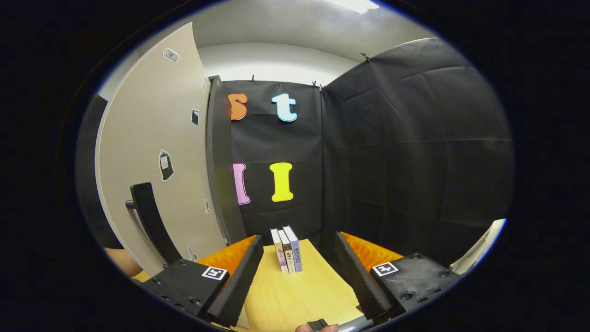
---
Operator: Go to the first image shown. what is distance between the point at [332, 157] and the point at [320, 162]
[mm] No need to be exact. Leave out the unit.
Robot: 121
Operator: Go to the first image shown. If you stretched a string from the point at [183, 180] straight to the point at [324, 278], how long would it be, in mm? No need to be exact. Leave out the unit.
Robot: 671
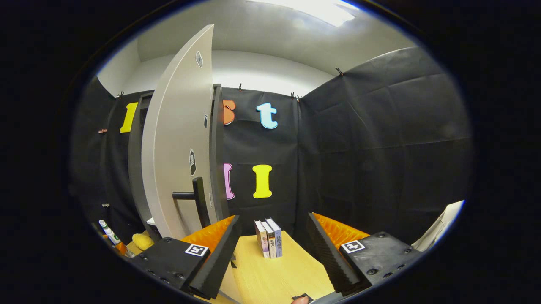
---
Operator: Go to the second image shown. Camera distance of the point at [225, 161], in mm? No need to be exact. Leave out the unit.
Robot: 946
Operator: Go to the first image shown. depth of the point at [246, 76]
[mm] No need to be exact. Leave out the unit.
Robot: 919
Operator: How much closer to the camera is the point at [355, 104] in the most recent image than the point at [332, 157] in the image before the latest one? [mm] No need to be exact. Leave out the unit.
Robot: 382
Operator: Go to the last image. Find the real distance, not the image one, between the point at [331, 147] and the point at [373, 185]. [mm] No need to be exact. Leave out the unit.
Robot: 405
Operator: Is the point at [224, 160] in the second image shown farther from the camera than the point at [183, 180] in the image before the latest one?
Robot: yes
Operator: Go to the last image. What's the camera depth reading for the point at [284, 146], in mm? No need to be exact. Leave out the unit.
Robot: 1133
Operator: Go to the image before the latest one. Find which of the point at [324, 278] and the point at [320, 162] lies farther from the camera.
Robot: point at [320, 162]
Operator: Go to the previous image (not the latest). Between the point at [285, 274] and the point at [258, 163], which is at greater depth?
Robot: point at [258, 163]
